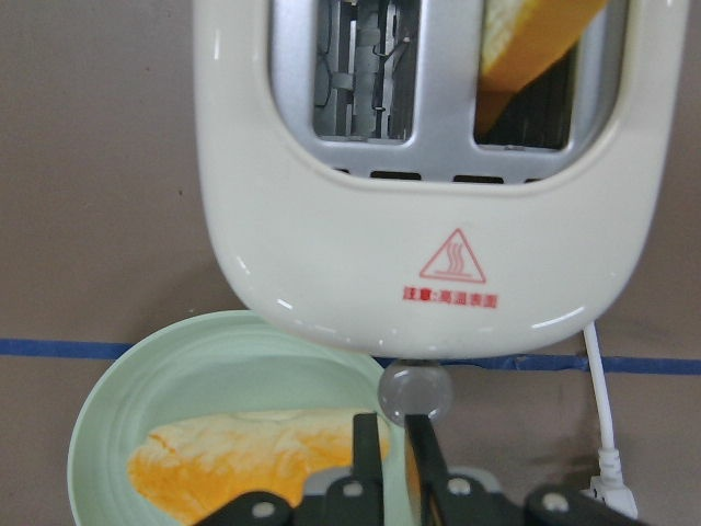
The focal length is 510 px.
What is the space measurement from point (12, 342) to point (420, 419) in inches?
9.96

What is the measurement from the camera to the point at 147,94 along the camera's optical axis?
0.892ft

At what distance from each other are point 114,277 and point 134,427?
0.085 m

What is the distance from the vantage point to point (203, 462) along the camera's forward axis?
257 mm

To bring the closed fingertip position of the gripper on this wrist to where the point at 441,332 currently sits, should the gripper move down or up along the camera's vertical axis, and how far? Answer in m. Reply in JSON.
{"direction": "up", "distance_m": 0.039}

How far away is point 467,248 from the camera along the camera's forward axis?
0.132 m

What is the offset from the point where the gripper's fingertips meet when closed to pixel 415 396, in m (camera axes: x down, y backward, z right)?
(-0.016, 0.000, 0.008)

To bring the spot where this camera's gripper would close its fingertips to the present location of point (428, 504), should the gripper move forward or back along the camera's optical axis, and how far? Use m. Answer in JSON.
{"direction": "back", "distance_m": 0.041}

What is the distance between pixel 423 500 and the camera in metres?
0.123

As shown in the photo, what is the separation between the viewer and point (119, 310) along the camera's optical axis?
28.8 cm

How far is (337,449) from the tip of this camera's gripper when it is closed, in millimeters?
111

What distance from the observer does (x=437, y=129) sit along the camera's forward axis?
0.131 meters

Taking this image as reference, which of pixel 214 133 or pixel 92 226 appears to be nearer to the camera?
pixel 214 133

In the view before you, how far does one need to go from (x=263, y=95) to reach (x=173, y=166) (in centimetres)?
17.2

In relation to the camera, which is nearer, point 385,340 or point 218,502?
point 385,340

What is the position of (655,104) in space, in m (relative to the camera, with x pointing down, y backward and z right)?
(-0.040, -0.128, 0.077)

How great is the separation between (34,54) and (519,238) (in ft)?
0.887

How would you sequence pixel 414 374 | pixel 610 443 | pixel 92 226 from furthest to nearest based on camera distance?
1. pixel 610 443
2. pixel 92 226
3. pixel 414 374

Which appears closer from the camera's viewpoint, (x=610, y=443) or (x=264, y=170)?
(x=264, y=170)

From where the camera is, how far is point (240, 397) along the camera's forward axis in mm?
291

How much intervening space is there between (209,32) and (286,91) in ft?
0.073

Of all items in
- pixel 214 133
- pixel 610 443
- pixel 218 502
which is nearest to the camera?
pixel 214 133

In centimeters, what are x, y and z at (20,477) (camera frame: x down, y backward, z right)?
(12.7, -30.0, -19.7)

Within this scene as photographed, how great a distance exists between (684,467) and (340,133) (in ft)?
1.029

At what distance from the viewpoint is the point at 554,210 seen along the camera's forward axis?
13.2cm

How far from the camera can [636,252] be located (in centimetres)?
13.8

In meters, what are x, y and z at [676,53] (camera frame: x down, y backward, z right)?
(-0.053, -0.127, 0.081)
